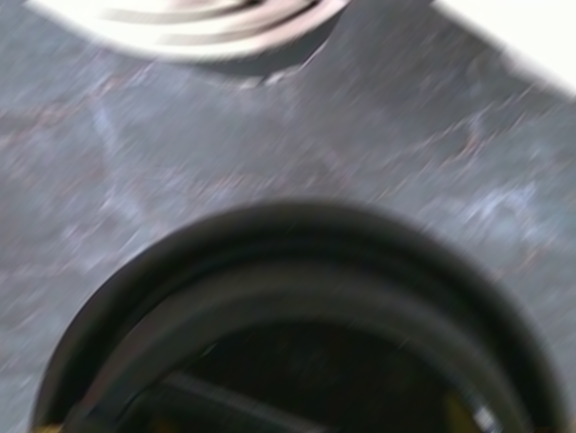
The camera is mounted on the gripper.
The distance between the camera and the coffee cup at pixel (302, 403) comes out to 80 mm.
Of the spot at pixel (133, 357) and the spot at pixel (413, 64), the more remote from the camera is the spot at pixel (413, 64).
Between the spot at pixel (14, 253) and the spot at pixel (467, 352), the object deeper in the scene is the spot at pixel (14, 253).
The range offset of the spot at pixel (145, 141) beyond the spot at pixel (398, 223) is 132 mm.
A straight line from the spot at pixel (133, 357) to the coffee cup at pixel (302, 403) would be 23 mm long.
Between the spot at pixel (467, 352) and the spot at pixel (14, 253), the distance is 197 mm.
